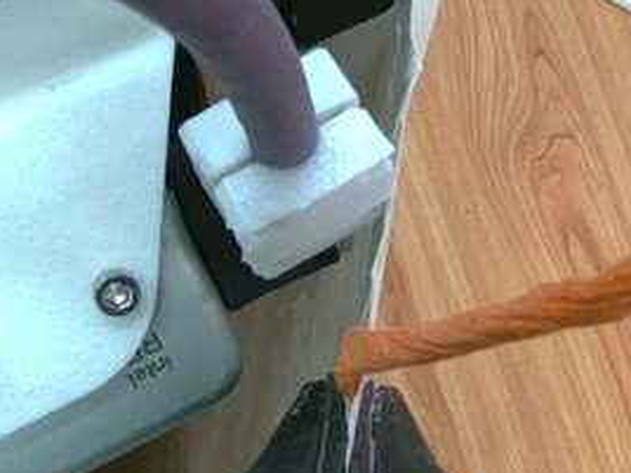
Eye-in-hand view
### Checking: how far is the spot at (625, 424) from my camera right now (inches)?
16.8 in

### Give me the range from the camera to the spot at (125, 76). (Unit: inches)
4.6 in

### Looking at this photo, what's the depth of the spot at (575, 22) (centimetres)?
48.1 cm

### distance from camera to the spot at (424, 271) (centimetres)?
42.0 cm

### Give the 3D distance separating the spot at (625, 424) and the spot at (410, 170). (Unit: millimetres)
142 mm

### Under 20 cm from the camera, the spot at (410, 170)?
no

